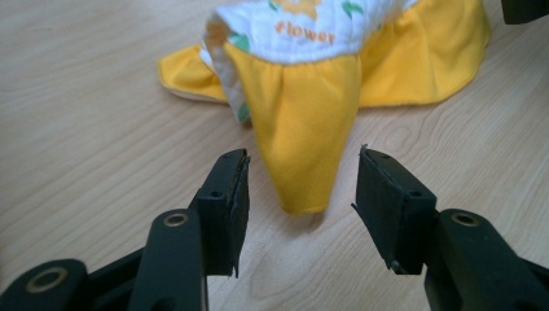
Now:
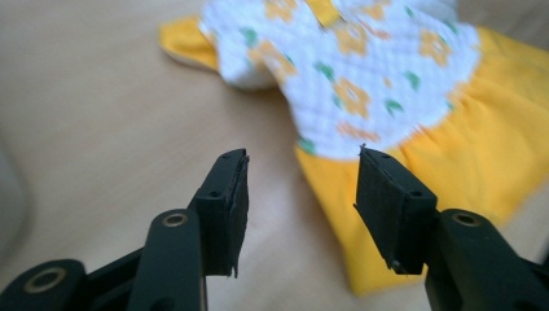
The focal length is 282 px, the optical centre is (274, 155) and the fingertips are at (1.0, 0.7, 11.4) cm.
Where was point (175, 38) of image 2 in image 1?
[177, 73]
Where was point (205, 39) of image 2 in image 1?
[211, 71]
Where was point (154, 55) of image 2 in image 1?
[158, 93]
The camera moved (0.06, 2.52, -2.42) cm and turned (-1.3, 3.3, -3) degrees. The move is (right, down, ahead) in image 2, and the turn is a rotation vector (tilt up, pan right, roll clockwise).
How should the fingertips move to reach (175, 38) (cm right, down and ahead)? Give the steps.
Same point in image 1: (177, 73)
Lens distortion: small
Without the rotation = (177, 73) rotated by (1.3, -3.3, 3) degrees = (162, 59)
Parallax in y = 59 - 38 = 21 px
Pixels from centre = 59 - 155 = -96 px
Depth = (focal length * move down - pixels from centre * move ahead) / parallax = (282 * 2.52 - (-96) * (-2.42)) / 21 = (710.64 - 232.32) / 21 = 478.32 / 21 = 22.8 cm
Right of the camera ≈ -8.1 cm
Down from the camera ≈ -9.6 cm
Offset = (right, down, depth) - fingertips = (-8.1, -9.6, 22.8) - (1.0, 0.7, 11.4) = (-9.1, -10.3, 11.4) cm
Would closing now pinch that exact spot? no
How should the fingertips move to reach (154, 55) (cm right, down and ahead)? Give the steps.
Same point in image 1: (158, 93)
Lens distortion: small
Without the rotation = (158, 93) rotated by (1.3, -3.3, 3) degrees = (142, 78)
Parallax in y = 78 - 55 = 23 px
Pixels from centre = 78 - 155 = -77 px
Depth = (focal length * move down - pixels from centre * move ahead) / parallax = (282 * 2.52 - (-77) * (-2.42)) / 23 = (710.64 - 186.34) / 23 = 524.3 / 23 = 22.8 cm
Right of the camera ≈ -9.8 cm
Down from the camera ≈ -8.2 cm
Offset = (right, down, depth) - fingertips = (-9.8, -8.2, 22.8) - (1.0, 0.7, 11.4) = (-10.8, -8.9, 11.4) cm
Would closing now pinch that exact spot? no
